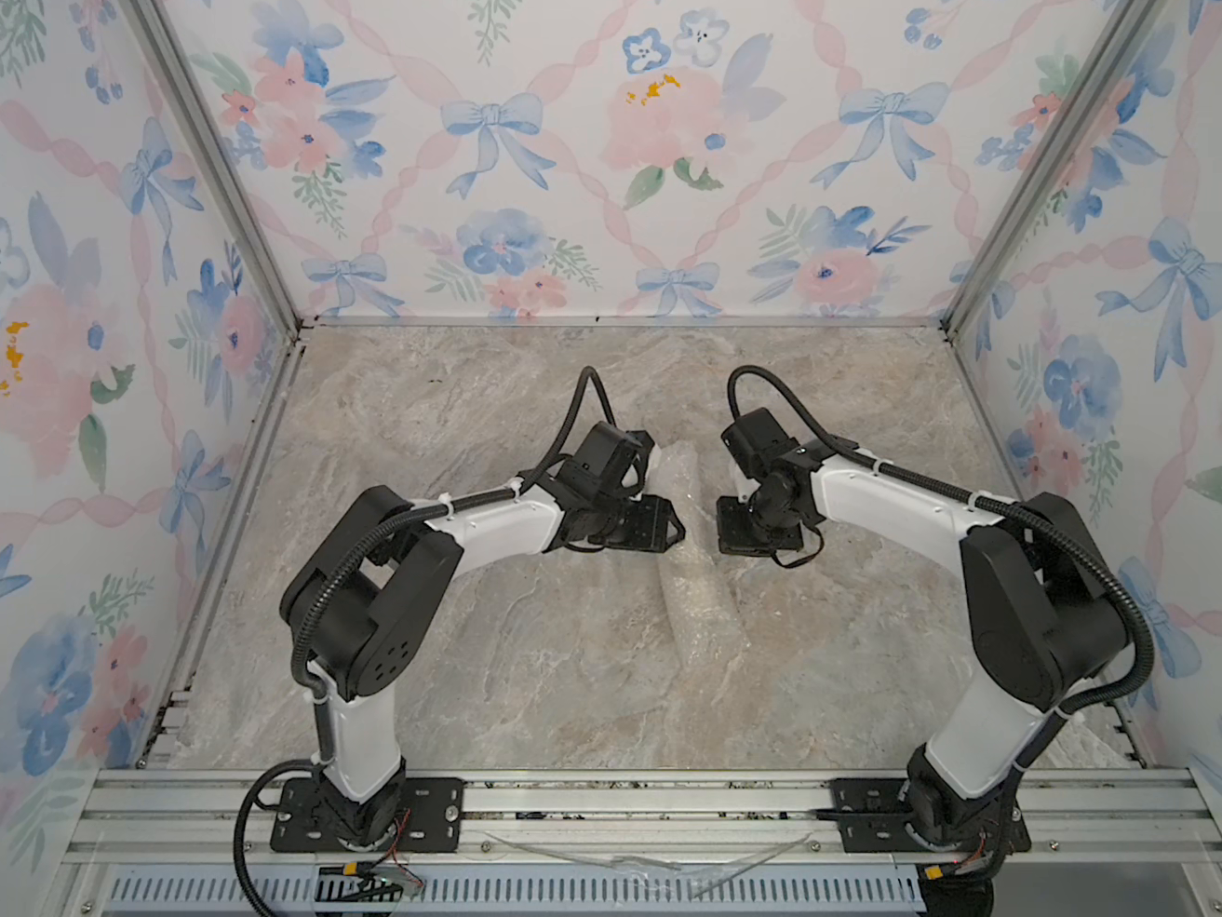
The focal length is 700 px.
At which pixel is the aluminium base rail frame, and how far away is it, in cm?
(129, 821), 76.5 cm
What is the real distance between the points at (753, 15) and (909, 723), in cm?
88.3
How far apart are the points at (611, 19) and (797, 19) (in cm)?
23.4
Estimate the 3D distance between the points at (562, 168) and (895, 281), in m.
0.610
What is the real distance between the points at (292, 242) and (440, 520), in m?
0.771
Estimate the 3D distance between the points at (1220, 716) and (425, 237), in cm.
117.4
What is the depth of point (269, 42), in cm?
88.8
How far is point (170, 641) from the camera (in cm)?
92.1
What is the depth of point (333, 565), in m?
0.510
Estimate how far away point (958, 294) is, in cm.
121.2
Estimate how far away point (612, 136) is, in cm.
99.4
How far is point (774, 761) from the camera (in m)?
0.794
